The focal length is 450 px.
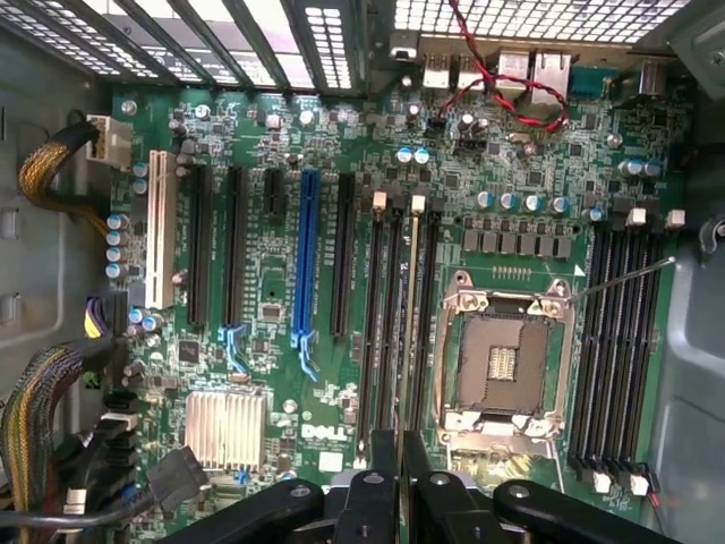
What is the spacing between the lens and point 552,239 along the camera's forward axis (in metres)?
0.245

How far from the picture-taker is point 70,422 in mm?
254

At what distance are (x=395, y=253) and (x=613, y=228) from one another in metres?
0.114

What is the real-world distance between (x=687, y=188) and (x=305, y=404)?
0.247 meters

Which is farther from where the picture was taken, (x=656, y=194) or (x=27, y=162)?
(x=656, y=194)

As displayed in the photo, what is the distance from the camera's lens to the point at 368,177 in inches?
9.85

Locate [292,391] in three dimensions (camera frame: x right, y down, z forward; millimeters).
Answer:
(-40, 67, 262)

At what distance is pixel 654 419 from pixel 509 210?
5.86 inches

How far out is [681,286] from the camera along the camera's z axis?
0.812ft

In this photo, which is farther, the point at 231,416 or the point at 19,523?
the point at 231,416

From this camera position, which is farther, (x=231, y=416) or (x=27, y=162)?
(x=231, y=416)

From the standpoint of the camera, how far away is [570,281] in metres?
0.252

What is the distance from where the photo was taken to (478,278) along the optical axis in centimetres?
25.4

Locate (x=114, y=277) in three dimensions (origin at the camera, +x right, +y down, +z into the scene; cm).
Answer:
(-13.9, 0.0, 24.9)

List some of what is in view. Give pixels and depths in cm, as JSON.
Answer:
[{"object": "ram", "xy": [407, 329], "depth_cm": 25.3}]

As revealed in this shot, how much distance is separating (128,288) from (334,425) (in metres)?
0.144

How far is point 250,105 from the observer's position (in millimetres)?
248

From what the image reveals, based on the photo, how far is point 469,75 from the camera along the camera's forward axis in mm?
229
